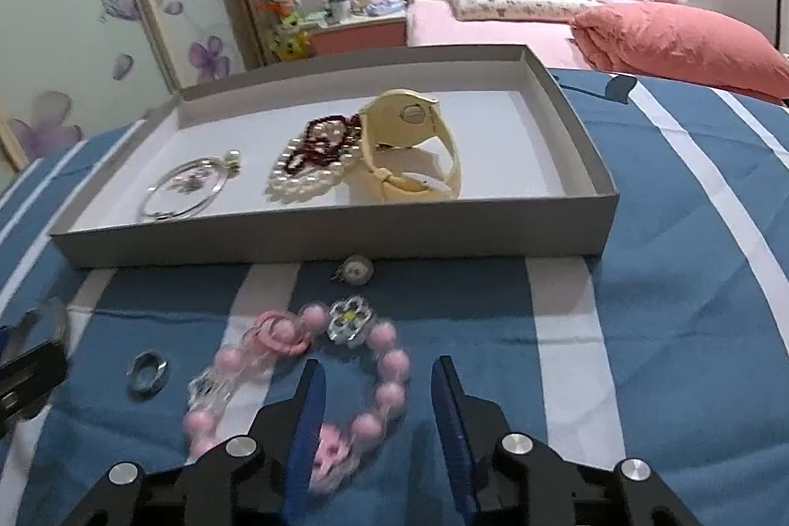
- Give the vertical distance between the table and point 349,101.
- 0 millimeters.
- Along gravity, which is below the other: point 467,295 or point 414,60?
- Point 467,295.
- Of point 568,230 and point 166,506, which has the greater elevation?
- Point 166,506.
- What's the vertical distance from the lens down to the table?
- 132 millimeters.
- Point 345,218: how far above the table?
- 29 millimeters.
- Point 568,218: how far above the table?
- 25 millimeters.
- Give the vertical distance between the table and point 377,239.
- 17 millimeters.
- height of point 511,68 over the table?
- 16 millimeters.
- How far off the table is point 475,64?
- 18 millimeters.
